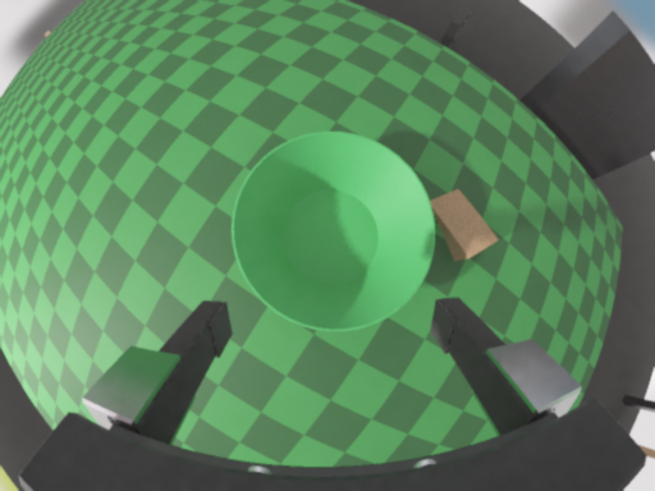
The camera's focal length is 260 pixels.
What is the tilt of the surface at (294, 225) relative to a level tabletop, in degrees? 0
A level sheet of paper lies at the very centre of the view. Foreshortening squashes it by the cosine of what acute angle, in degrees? 10
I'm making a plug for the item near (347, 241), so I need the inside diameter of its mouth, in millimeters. 171
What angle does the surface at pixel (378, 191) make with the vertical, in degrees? 33
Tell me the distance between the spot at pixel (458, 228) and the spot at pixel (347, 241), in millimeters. 128
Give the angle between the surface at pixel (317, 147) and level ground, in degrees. 57
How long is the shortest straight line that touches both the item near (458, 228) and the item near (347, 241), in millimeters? 61
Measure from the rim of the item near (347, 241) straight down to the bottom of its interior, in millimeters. 56
